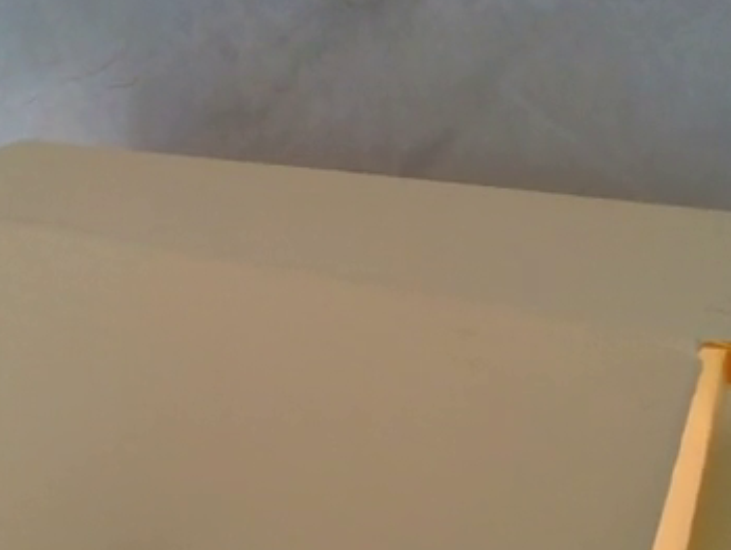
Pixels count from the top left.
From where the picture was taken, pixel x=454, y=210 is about 12.1 centimeters away.
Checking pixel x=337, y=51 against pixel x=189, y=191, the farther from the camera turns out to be pixel x=337, y=51.
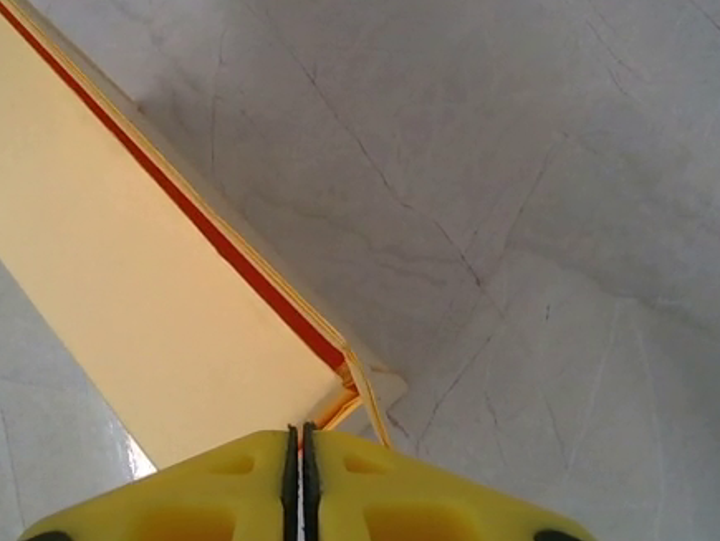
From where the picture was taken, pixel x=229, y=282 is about 12.5 centimeters away.
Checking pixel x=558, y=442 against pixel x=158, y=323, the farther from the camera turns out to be pixel x=558, y=442.
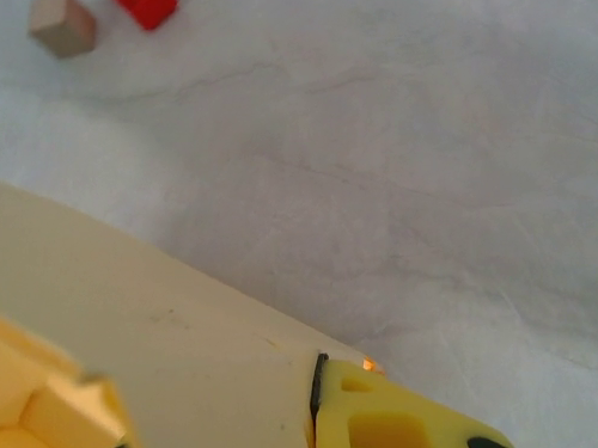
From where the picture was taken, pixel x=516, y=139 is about 23.4 centimeters away.
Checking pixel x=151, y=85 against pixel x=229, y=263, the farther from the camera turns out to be pixel x=151, y=85.
